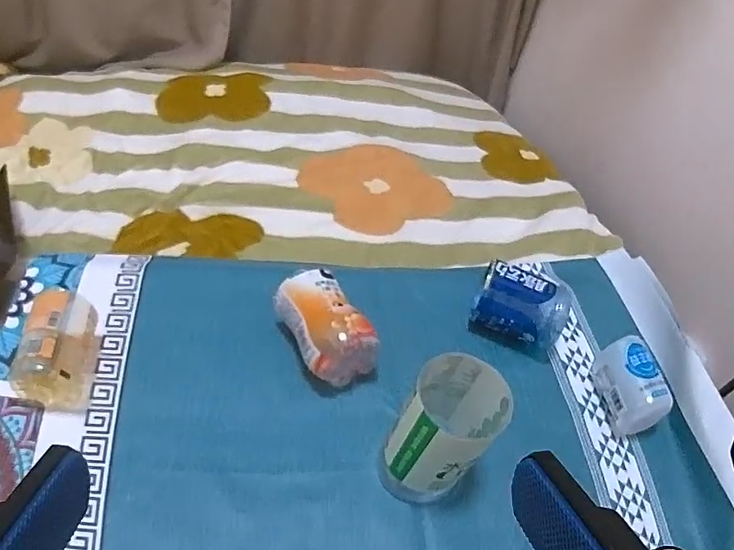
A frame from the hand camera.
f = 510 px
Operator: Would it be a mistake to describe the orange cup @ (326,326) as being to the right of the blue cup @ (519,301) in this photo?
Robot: yes
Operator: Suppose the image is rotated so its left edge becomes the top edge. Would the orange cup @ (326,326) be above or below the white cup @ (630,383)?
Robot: above
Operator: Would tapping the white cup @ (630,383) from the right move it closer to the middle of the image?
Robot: yes
